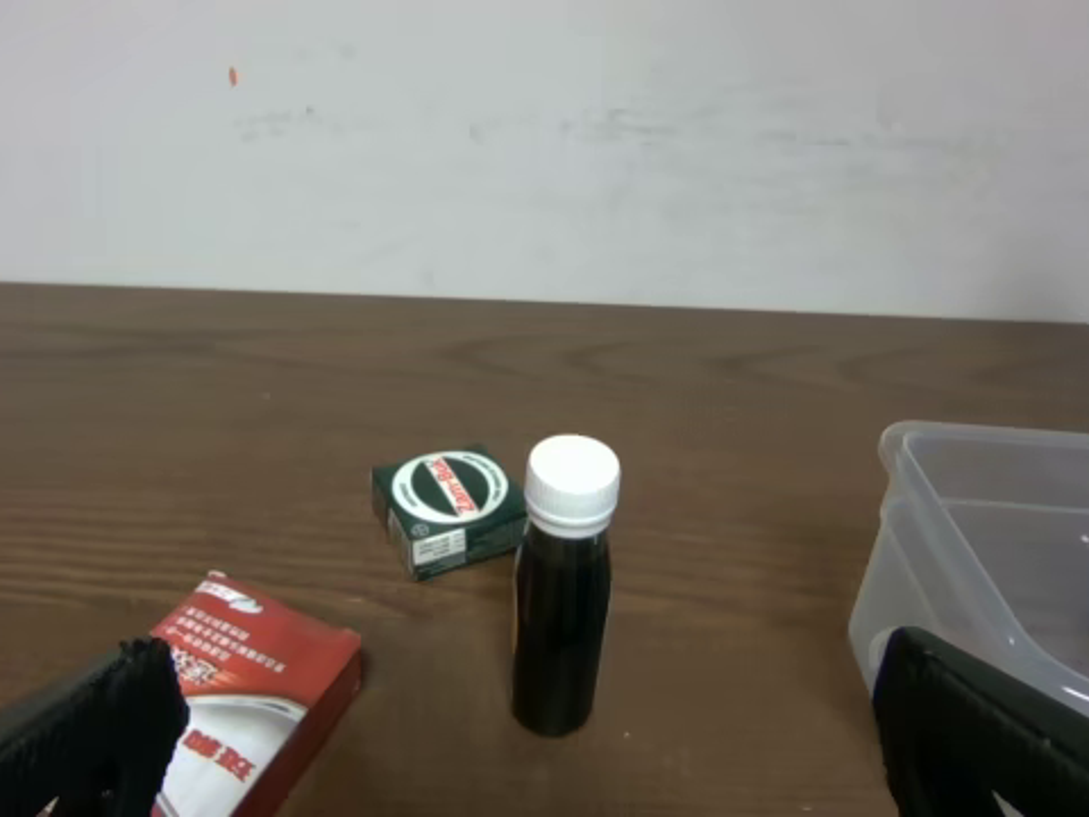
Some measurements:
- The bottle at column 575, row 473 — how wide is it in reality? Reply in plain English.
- The bottle at column 575, row 473 is roughly 0.031 m across.
